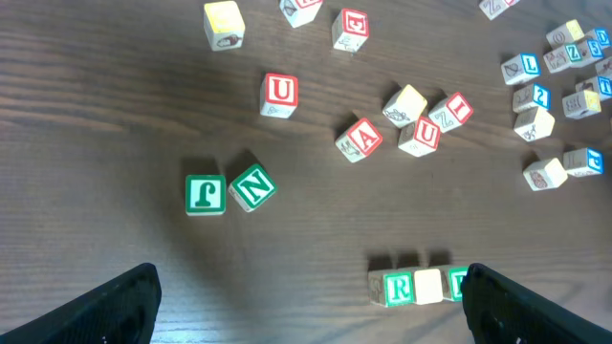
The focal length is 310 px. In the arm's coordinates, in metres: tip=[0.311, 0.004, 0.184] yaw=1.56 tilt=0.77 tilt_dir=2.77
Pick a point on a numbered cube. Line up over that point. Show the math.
Numbered cube: at (205, 186)
Where the gripper would land: (235, 261)
Offset right in the image ≈ -0.032 m
Offset up in the image ≈ 0.058 m
Image right, in the arm's axes = (cos(yaw), sin(yaw)) = (cos(1.56), sin(1.56)) = (0.011, 1.000)
Image up, in the arm's axes = (-sin(yaw), cos(yaw)) = (-1.000, 0.011)
Move = offset right × image right + offset up × image up = -0.032 × (0.011, 1.000) + 0.058 × (-1.000, 0.011) = (-0.058, -0.031) m
Target = tip + move = (0.311, 0.004) + (-0.058, -0.031) = (0.253, -0.027) m
Length of the move = √((-0.058)² + (-0.031)²) = 0.066 m
Lined up already (within 0.02 m)? 0.066 ≥ 0.02, so no
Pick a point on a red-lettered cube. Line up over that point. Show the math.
Red-lettered cube: at (279, 85)
Where the gripper would land: (235, 261)
Offset right in the image ≈ 0.025 m
Offset up in the image ≈ 0.157 m
Image right, in the arm's axes = (cos(yaw), sin(yaw)) = (cos(1.56), sin(1.56)) = (0.011, 1.000)
Image up, in the arm's axes = (-sin(yaw), cos(yaw)) = (-1.000, 0.011)
Move = offset right × image right + offset up × image up = 0.025 × (0.011, 1.000) + 0.157 × (-1.000, 0.011) = (-0.157, 0.027) m
Target = tip + move = (0.311, 0.004) + (-0.157, 0.027) = (0.154, 0.031) m
Length of the move = √((-0.157)² + 0.027²) = 0.159 m
Lined up already (within 0.02 m)? 0.159 ≥ 0.02, so no
